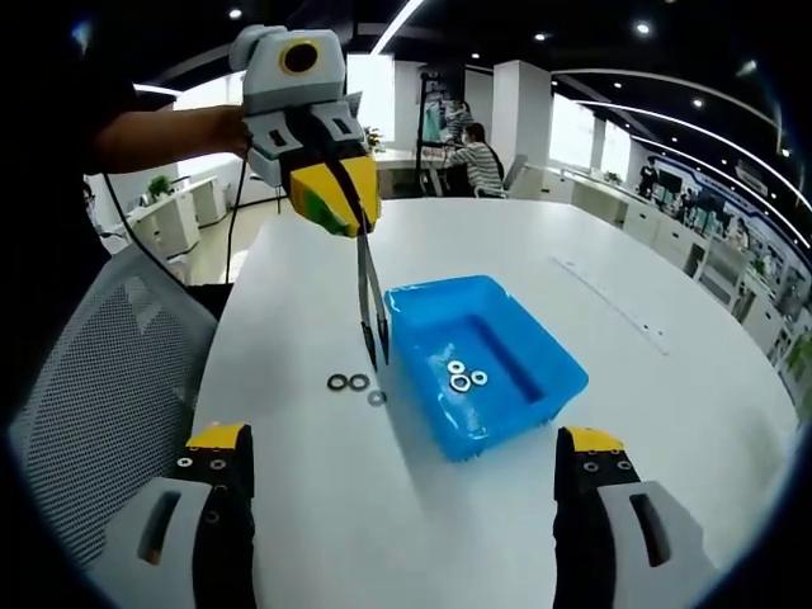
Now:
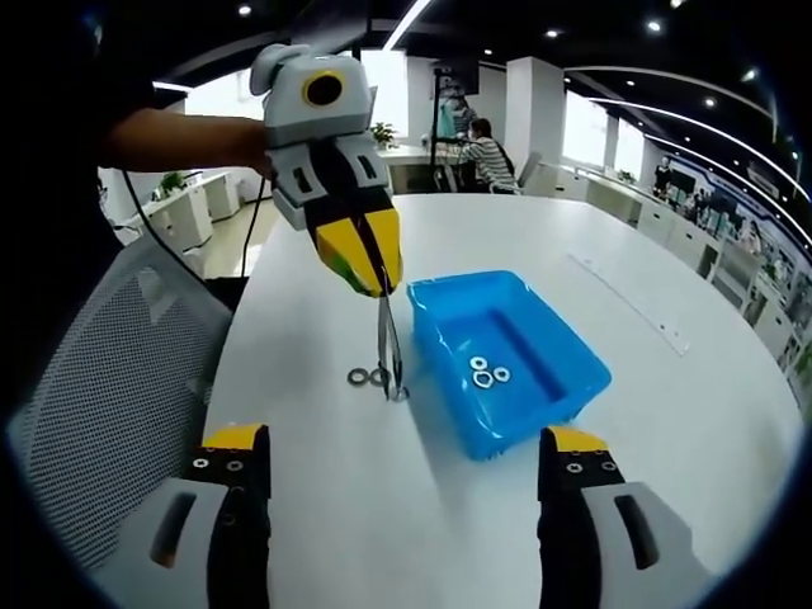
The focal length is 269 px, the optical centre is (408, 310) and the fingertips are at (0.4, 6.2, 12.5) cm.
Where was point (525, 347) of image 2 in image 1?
[503, 350]
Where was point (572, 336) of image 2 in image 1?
[549, 340]
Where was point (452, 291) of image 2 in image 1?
[430, 296]
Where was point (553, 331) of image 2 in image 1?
[530, 335]
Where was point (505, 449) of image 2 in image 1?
[482, 451]
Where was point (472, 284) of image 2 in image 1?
[451, 290]
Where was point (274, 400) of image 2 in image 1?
[256, 405]
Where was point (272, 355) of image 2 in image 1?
[255, 362]
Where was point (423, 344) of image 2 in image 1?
[400, 350]
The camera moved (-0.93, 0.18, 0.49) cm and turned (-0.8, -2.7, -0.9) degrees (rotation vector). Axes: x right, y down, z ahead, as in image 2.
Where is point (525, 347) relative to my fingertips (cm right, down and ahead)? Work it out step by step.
In image 1: (503, 350)
Lens distortion: small
Corrected for the turn = (503, 350) rotated by (0.8, 2.7, 0.9) degrees = (517, 348)
Disparity in x = 517 - 525 = -8 px, too small to triangulate
Estimated depth ≈ 25.4 cm
Right of the camera ≈ 12.0 cm
Down from the camera ≈ 3.7 cm
Offset = (right, down, depth) - fingertips = (12.0, 3.7, 25.4) - (0.4, 6.2, 12.5) = (11.6, -2.5, 12.9) cm
Would the fingertips close on that exact spot? no
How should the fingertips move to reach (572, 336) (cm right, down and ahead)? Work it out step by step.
In image 1: (549, 340)
Lens distortion: too large to triangulate
Estimated depth ≈ 19.8 cm
Right of the camera ≈ 14.1 cm
Down from the camera ≈ 2.3 cm
Offset = (right, down, depth) - fingertips = (14.1, 2.3, 19.8) - (0.4, 6.2, 12.5) = (13.7, -3.9, 7.3) cm
Would the fingertips close on that exact spot? no
